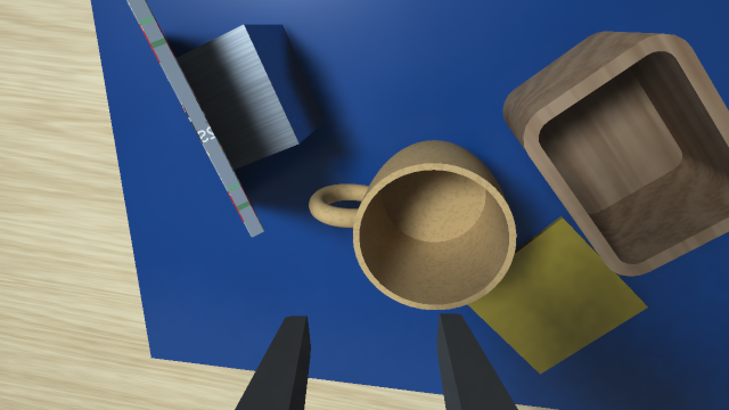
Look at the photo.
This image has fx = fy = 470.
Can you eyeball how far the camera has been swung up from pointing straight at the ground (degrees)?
23 degrees
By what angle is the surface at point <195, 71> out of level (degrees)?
0 degrees
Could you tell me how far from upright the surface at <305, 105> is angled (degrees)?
0 degrees
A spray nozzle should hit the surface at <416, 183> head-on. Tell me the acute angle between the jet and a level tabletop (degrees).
90 degrees
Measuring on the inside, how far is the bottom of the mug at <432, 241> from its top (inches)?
2.5 inches
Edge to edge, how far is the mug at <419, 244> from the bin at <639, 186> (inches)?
0.8 inches
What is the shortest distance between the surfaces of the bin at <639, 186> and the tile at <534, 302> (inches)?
0.2 inches
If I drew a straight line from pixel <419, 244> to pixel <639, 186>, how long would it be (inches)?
5.0 inches
